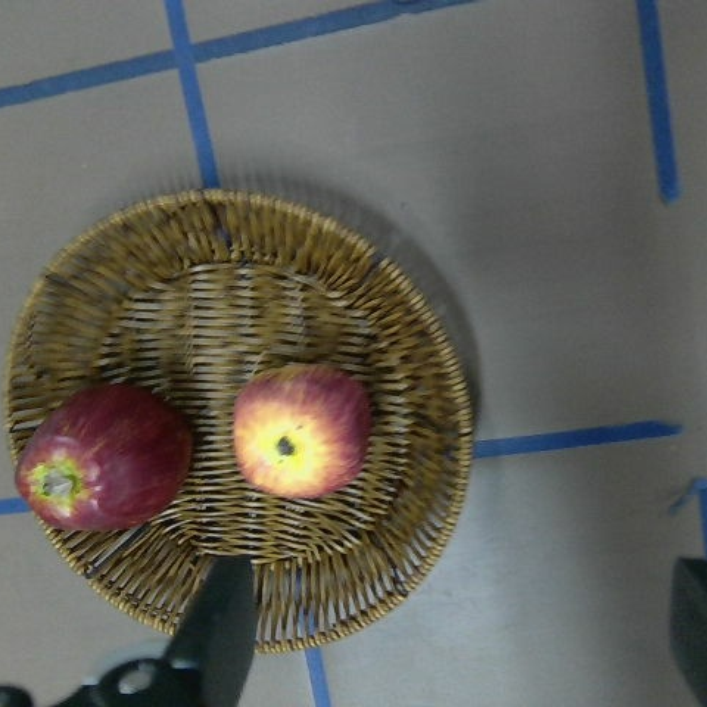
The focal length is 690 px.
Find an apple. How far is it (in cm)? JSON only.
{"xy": [301, 413], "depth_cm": 32.2}
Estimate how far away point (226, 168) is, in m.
0.370
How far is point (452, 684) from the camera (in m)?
0.418
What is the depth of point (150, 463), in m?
0.342
